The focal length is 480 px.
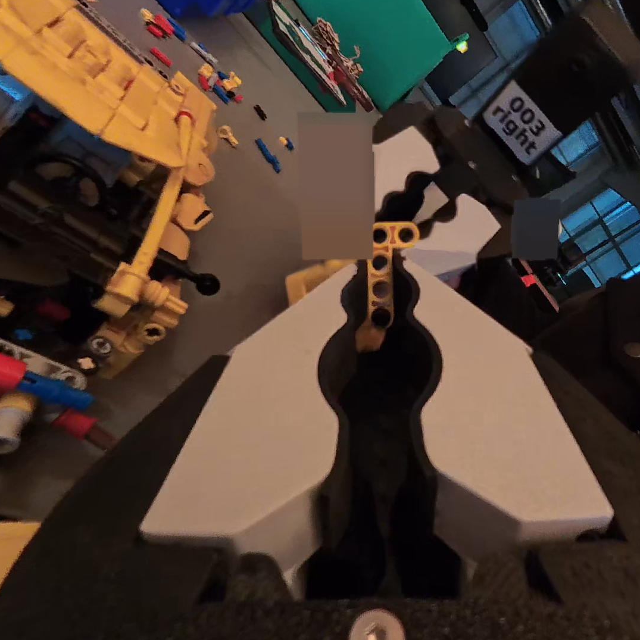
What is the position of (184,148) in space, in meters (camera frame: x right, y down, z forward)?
(-0.043, -0.058, 0.167)

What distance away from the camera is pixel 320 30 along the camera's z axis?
1155 mm

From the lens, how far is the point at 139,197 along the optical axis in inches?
7.30

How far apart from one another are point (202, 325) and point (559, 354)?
0.24 m

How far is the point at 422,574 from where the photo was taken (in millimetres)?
202

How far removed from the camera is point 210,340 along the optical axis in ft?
0.75

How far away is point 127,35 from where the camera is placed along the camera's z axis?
35.2 centimetres

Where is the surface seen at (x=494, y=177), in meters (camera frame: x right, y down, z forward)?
(0.094, -0.076, 0.241)

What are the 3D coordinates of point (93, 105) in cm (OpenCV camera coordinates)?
(-6.0, -5.9, 14.1)

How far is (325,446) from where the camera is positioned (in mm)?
77

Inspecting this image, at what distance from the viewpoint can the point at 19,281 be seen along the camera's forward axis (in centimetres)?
12.4

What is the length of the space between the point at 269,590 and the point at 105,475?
32mm

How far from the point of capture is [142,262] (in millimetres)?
146

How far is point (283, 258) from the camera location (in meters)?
0.33
